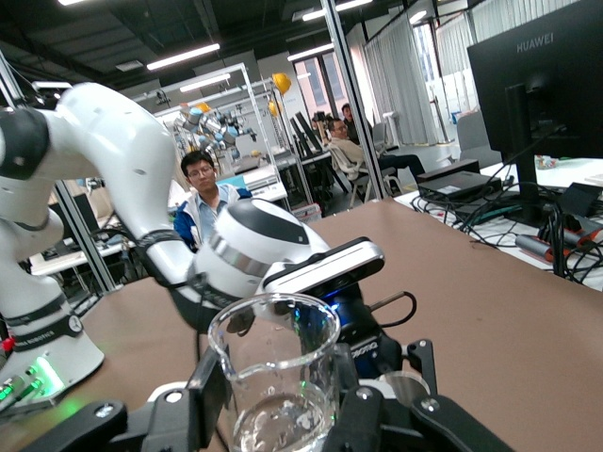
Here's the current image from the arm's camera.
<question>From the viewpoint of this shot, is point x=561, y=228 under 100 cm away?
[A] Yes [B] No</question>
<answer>A</answer>
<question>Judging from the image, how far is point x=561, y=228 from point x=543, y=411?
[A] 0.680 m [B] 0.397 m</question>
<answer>B</answer>
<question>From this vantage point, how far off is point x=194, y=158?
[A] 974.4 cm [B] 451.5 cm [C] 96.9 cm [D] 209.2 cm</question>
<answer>D</answer>
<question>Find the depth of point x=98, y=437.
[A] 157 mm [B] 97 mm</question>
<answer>B</answer>
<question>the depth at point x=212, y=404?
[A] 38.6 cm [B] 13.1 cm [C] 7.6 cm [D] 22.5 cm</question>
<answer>B</answer>
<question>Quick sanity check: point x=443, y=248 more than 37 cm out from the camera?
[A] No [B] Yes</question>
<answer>B</answer>
